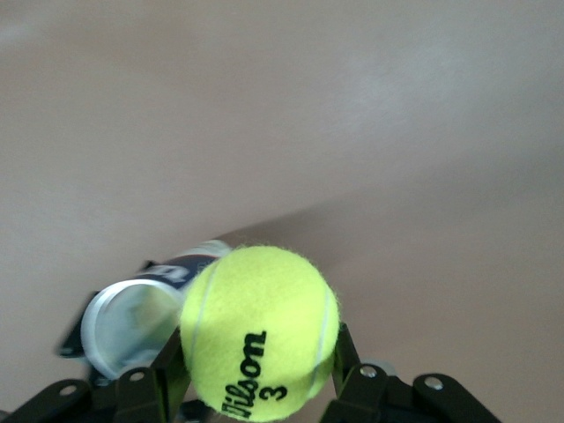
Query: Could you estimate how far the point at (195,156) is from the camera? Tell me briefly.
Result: About 16.1in.
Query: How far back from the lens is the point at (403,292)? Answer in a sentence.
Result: The point at (403,292) sits about 16.8in away.
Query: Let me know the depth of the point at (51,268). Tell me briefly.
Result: About 16.8in from the camera.
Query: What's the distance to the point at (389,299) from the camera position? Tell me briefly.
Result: Estimated at 16.8in.
